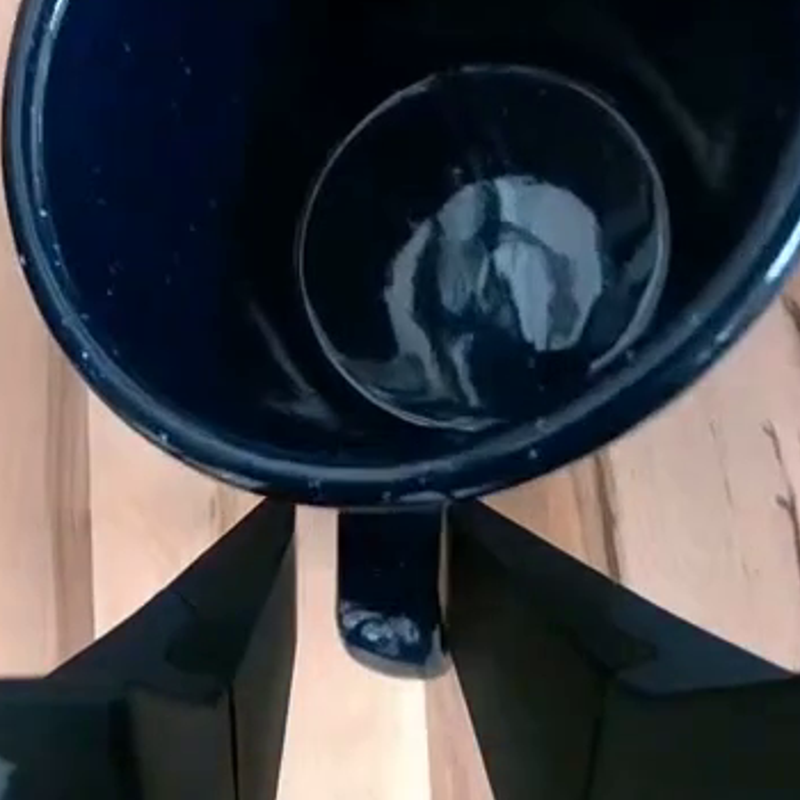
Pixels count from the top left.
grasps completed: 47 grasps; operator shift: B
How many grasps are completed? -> 47 grasps
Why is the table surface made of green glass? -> The surface isn't green glass; it looks like light-coloured wood.
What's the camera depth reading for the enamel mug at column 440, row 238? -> 151 mm
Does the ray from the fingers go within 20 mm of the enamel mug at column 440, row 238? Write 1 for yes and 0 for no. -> 0
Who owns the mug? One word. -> Unknown
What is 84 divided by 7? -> It's 12
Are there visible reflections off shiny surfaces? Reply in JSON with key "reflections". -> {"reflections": true}
